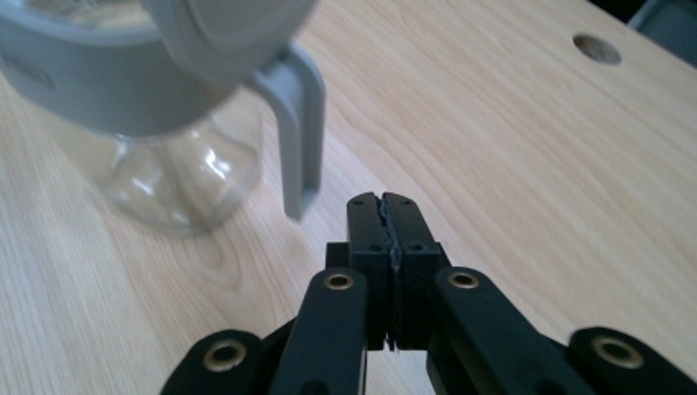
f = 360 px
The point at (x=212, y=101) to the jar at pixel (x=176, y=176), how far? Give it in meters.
approximately 0.095 m
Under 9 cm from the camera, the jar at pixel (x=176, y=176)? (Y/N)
N
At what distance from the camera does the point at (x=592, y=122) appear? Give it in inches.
approximately 11.1 in
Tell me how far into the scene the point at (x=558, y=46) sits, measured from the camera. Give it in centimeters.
approximately 33.9 cm
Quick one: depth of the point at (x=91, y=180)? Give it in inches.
approximately 7.0 in
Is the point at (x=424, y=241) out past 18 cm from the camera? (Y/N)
N
